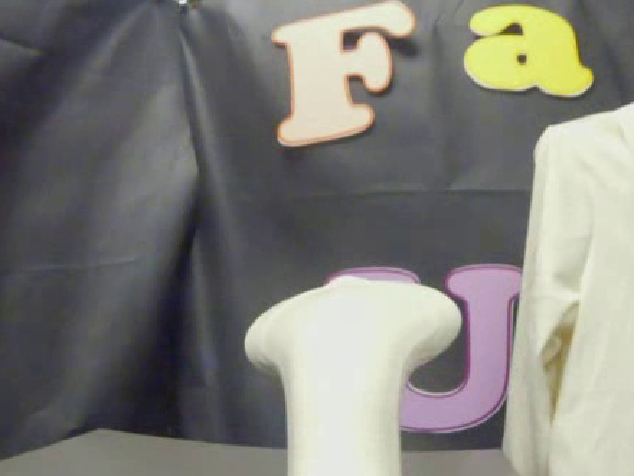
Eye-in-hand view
The spot at (572,466) or the spot at (177,303): which one is farther away from the camera? Answer: The spot at (177,303)
In terms of distance from the camera, does the spot at (219,94) exceed the spot at (185,234)? Answer: Yes
How much distance separates the camera from the spot at (162,143)? In cm, please. A rough figure will do. Answer: 74 cm
